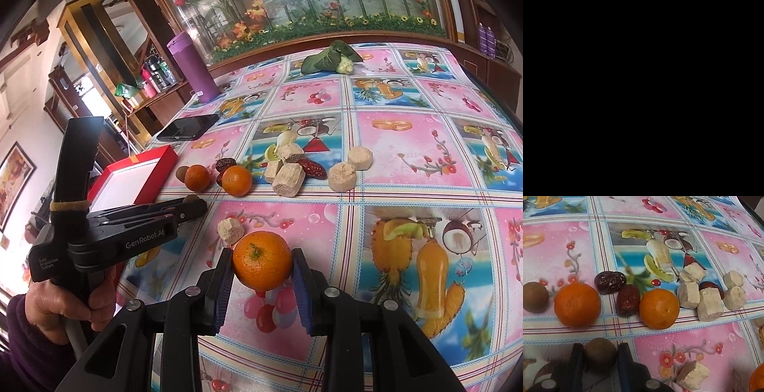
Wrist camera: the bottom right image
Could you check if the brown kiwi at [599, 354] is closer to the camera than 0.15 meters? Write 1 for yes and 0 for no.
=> 1
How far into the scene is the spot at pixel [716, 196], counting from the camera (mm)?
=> 441 millimeters
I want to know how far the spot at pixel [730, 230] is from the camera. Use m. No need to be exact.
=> 0.32 meters
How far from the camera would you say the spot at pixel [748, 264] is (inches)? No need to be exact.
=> 10 inches
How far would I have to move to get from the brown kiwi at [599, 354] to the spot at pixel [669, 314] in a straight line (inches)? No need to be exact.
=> 2 inches
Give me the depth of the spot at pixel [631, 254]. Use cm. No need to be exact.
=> 19 centimeters
